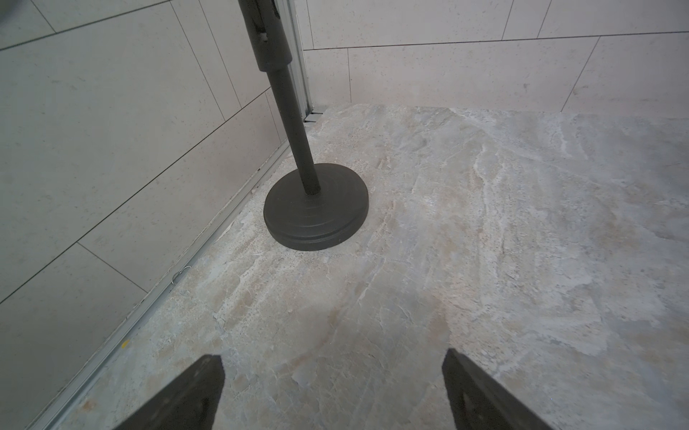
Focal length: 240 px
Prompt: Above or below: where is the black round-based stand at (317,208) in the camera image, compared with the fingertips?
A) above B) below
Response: A) above

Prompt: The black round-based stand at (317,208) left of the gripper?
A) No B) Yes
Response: B) Yes

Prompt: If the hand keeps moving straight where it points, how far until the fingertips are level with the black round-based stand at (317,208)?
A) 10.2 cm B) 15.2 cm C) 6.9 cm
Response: B) 15.2 cm

